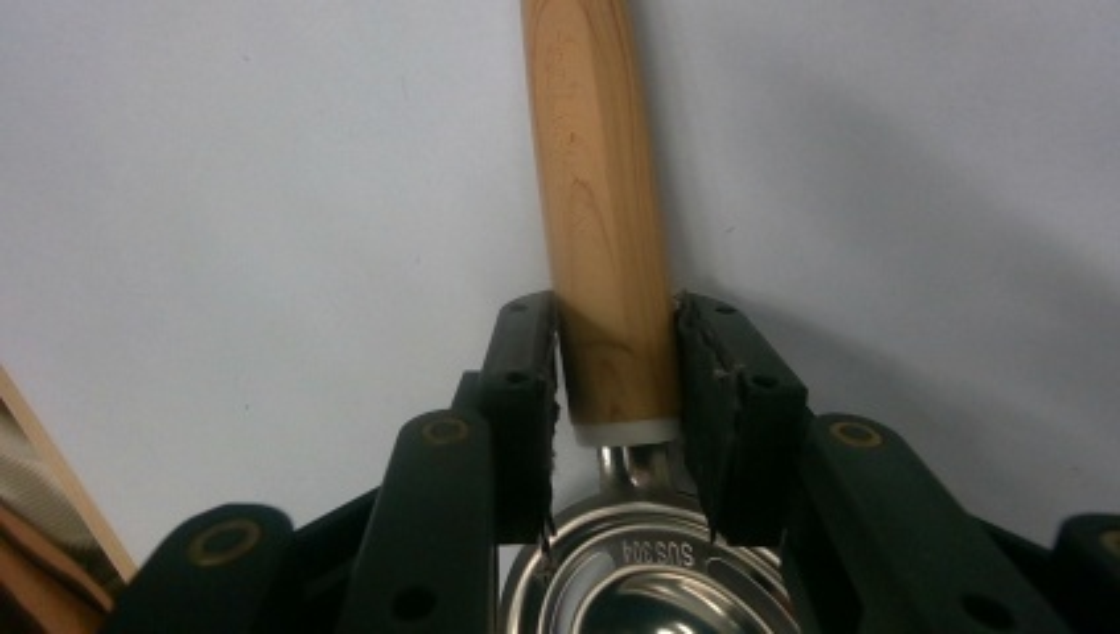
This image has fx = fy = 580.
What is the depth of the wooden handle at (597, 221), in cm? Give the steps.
True span ≈ 1.9 cm
Edges: (544, 228), (659, 213)
Span in pixels = √((659 − 544)² + (228 − 213)²) = 116 px
Depth = focal length × true span ÷ span in pixels = 580 × 1.9 ÷ 116 = 9.5 cm
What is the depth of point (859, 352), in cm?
10.4
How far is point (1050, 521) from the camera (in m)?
0.095
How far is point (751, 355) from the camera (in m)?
0.079
